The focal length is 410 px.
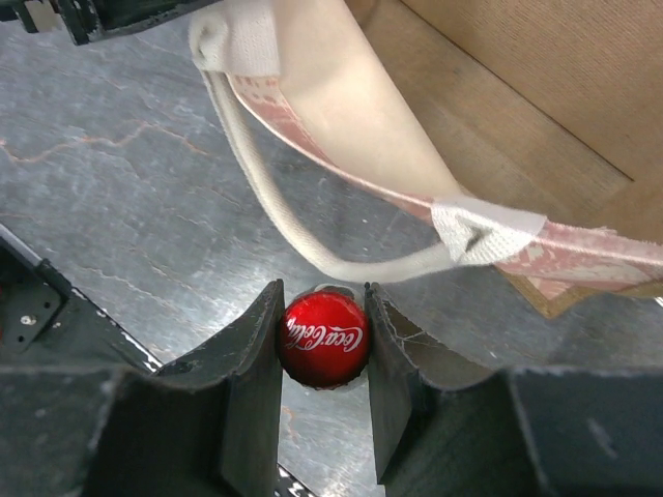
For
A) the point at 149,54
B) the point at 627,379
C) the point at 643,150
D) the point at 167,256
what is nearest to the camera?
the point at 627,379

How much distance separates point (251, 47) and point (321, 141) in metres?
0.060

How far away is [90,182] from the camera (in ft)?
1.335

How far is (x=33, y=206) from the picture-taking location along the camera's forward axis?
410 mm

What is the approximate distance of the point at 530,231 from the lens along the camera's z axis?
5.60 inches

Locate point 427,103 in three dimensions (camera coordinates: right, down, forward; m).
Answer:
(0.089, -0.136, 0.374)

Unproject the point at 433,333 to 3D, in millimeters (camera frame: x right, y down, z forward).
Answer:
(89, 73, 351)

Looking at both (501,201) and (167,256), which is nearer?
(501,201)

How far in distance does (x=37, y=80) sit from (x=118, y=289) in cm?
25.1

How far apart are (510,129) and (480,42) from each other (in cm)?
8.1

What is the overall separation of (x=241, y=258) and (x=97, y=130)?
8.19 inches

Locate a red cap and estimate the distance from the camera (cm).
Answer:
[322, 338], 9.4 cm

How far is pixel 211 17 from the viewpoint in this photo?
0.178 meters

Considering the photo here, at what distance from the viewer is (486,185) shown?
0.358 meters

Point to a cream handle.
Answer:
(271, 201)

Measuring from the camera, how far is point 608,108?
0.311 meters

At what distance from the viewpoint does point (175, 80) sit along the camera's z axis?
16.25 inches

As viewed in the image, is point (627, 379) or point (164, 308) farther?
point (164, 308)

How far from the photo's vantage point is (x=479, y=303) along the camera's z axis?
1.148 ft
